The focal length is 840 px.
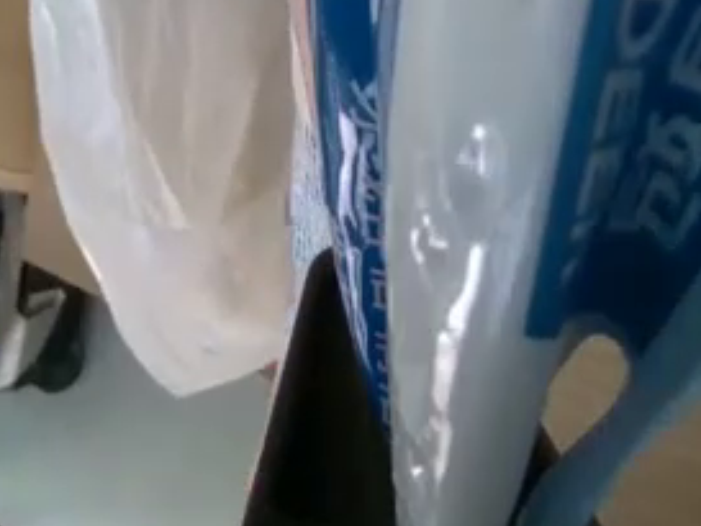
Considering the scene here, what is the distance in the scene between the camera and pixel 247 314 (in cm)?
52.9

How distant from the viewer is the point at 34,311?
197.4 centimetres

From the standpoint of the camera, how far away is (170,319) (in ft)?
1.667

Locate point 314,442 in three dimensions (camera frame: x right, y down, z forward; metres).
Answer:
(-0.004, 0.019, 0.088)

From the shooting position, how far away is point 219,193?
517mm

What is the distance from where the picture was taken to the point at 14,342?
1977 millimetres

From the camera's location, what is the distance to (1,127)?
0.846m

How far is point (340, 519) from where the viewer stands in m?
0.082

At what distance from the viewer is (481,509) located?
0.063 m

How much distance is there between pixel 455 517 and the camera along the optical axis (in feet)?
0.207
